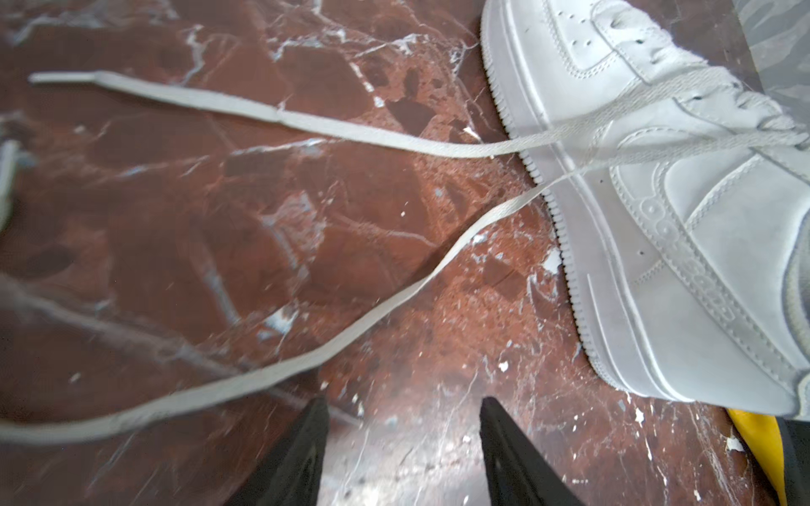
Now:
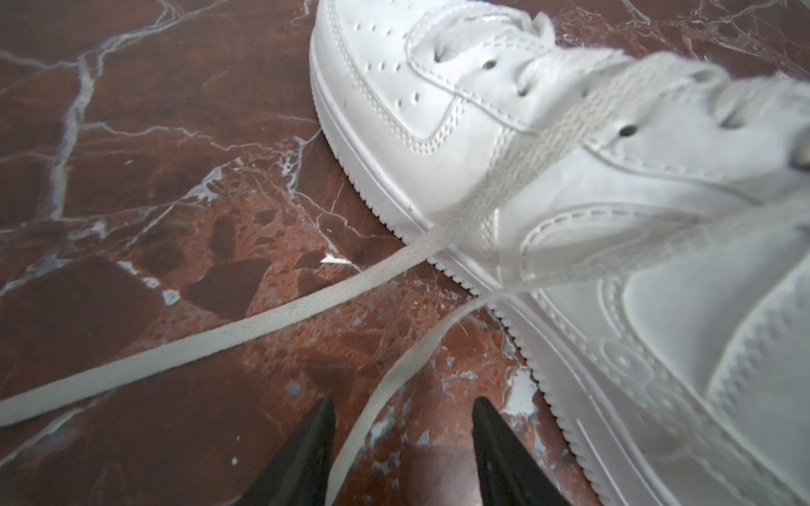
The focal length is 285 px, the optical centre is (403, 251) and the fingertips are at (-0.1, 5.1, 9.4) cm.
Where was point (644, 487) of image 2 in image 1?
[619, 303]
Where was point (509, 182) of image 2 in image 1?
[629, 105]
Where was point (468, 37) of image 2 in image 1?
[635, 21]
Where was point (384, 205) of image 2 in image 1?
[517, 109]
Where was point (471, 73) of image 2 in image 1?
[627, 42]
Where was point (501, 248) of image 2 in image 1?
[603, 145]
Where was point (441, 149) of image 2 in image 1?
[590, 79]
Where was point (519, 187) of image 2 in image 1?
[633, 109]
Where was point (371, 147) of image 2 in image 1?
[531, 66]
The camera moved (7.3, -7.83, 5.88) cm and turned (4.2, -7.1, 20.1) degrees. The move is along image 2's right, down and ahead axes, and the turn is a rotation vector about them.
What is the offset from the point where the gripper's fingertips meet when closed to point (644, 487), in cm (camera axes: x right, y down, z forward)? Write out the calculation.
Same point in image 1: (619, 303)
Lens distortion: small
With the camera's turn undone = (619, 303) rotated by (-4.2, 7.1, -20.1) degrees = (691, 238)
Disparity in y = 238 - 487 = -249 px
Pixels from centre = 238 - 251 = -13 px
Depth = (focal length * move down - pixels from centre * move ahead) / disparity = (285 * (-7.83) - (-13) * 5.88) / (-249) = (-2231.55 - (-76.44)) / (-249) = -2155.11 / (-249) = 8.7 cm
Right of the camera ~ 7.4 cm
Down from the camera ~ 6.8 cm
Offset = (right, down, depth) - fingertips = (7.4, 6.8, 8.7) - (-0.1, 5.1, 9.4) = (7.5, 1.7, -0.7) cm
Would closing now pinch that exact spot? no
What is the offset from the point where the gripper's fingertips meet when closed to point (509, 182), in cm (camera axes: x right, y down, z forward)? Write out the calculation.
Same point in image 1: (629, 105)
Lens distortion: small
With the camera's turn undone = (629, 105) rotated by (-4.2, 7.1, -20.1) degrees = (612, 40)
Disparity in y = 40 - 182 = -142 px
Pixels from centre = 40 - 251 = -211 px
Depth = (focal length * move down - pixels from centre * move ahead) / disparity = (285 * (-7.83) - (-211) * 5.88) / (-142) = (-2231.55 - (-1240.68)) / (-142) = -990.87 / (-142) = 7.0 cm
Right of the camera = (x - centre x) * depth / focal length = (509 - 403) * 7.0 / 285 = 2.6 cm
Down from the camera = (y - centre y) * depth / focal length = (182 - 251) * 7.0 / 285 = -1.7 cm
Offset = (right, down, depth) - fingertips = (2.6, -1.7, 7.0) - (-0.1, 5.1, 9.4) = (2.7, -6.8, -2.4) cm
Would closing now pinch that exact spot? no
